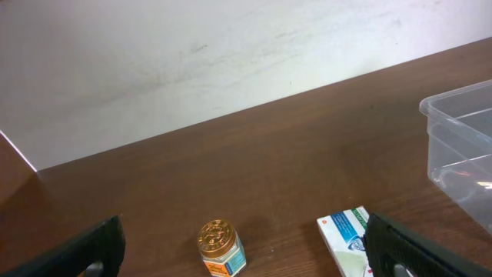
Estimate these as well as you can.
### what's the side-to-side gap from the fingers to the box at x=342, y=226
[m] Positive means right.
+0.095

### Distance and direction, both horizontal and vertical, from the gripper's aim to the small gold-lidded jar? [m] Positive means right and up.
[-0.024, -0.124]

### Camera-to-container at x=457, y=110 range? [m]
0.267

### Is the container at x=457, y=110 on the left or right of the gripper as seen in the photo?
right

### If the gripper moves 0.2 m in the direction it points, is it still short of the box at x=342, y=226, or not? Reply YES or NO.
NO

